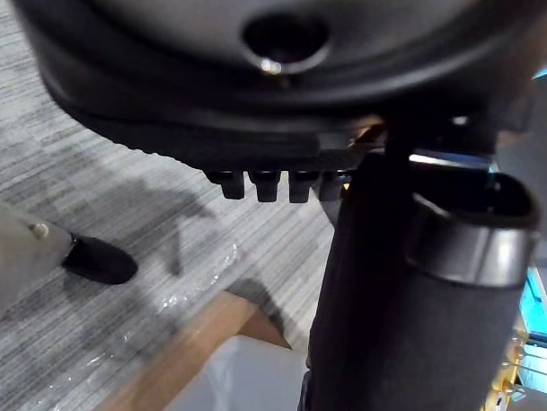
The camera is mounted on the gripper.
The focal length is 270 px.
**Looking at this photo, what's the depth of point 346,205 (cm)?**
Looks like 6.5 cm.

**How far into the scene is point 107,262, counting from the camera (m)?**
Looks like 0.510 m.

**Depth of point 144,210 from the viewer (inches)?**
22.8 in.

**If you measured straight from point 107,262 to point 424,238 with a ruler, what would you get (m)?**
roughly 0.584 m

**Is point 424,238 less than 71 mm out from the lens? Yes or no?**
yes

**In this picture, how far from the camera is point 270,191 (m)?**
Looks like 0.149 m.

